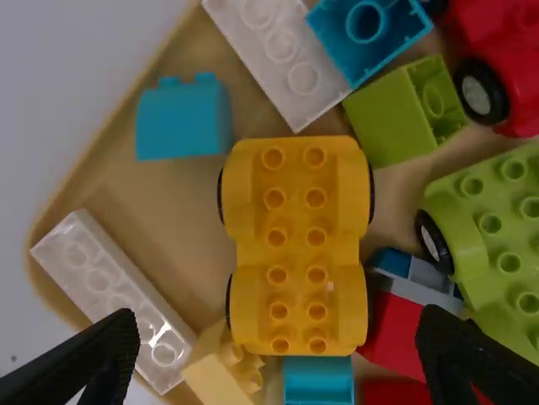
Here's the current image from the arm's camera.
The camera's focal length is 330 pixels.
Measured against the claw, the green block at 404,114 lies right.
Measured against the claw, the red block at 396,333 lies right.
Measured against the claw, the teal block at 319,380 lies right.
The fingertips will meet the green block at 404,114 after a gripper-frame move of 2 in to the right, 2 in up and 2 in forward.
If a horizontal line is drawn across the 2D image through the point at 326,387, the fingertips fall above it.
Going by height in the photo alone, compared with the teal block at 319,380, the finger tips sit higher.
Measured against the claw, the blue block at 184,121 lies left.
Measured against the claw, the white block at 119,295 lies left.
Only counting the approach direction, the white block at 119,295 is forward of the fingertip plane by 2 in.
